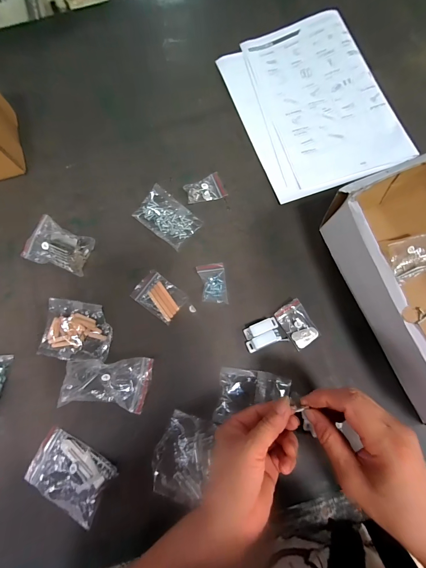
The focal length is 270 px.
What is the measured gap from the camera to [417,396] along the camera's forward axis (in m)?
0.32

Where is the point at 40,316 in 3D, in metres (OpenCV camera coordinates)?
(-0.245, 0.047, 0.379)

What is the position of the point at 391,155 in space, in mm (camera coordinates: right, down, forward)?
(268, -191, 398)

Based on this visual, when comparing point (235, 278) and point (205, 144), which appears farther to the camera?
point (205, 144)

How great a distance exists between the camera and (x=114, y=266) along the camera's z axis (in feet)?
1.26

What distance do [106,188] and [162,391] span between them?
1.018ft

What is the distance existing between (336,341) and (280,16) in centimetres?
61.7

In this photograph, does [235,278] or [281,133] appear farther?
[281,133]

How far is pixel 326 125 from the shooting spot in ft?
1.38

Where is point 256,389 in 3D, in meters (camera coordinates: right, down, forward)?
(0.056, 0.134, 0.336)

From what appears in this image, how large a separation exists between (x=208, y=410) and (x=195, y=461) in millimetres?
58

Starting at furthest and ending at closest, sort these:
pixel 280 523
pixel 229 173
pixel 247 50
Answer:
1. pixel 247 50
2. pixel 229 173
3. pixel 280 523

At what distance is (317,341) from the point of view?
35.4 cm

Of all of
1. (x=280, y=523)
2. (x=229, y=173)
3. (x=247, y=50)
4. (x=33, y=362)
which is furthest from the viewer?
(x=247, y=50)

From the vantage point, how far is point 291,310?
1.172 feet

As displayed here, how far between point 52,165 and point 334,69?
48.1 centimetres

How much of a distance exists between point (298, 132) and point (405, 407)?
421 mm

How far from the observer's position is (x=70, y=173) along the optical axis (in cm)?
41.3

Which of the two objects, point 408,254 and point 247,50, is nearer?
point 408,254

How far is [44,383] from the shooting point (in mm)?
351

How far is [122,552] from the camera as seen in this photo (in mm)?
315

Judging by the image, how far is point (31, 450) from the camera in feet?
1.10

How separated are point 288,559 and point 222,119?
55.8 cm
